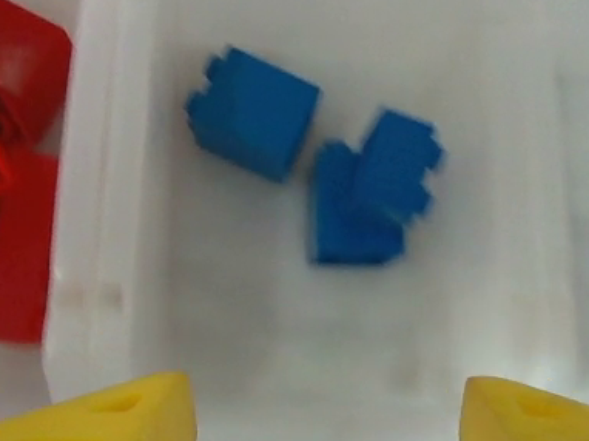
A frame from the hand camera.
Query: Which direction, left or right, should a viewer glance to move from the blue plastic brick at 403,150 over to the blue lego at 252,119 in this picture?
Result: left
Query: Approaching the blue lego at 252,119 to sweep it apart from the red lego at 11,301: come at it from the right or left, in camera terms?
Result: left
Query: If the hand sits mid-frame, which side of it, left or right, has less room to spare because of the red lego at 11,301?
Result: left
